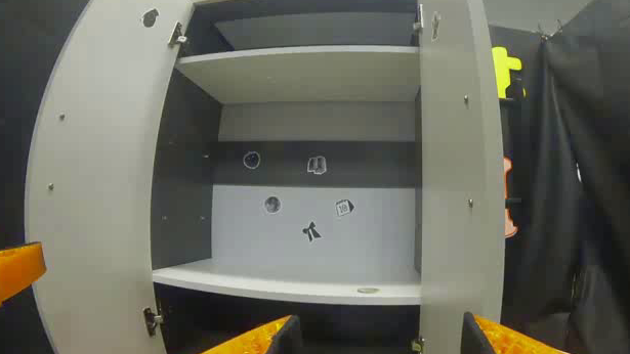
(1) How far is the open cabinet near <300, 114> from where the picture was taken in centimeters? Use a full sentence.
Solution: Seen from the camera, the open cabinet near <300, 114> lies at a depth of 78.9 cm.
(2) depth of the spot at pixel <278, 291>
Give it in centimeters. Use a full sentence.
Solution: From where the picture was taken, the spot at pixel <278, 291> is about 46.9 cm away.
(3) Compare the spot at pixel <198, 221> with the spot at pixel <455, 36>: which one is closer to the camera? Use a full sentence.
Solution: Of the spot at pixel <455, 36> and the spot at pixel <198, 221>, the one nearer the lens is the spot at pixel <455, 36>.
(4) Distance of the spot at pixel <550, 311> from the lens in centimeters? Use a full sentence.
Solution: Seen from the camera, the spot at pixel <550, 311> lies at a depth of 78.7 cm.
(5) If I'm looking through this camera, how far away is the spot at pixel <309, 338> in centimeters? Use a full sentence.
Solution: The camera's distance to the spot at pixel <309, 338> comes out to 65.0 cm.
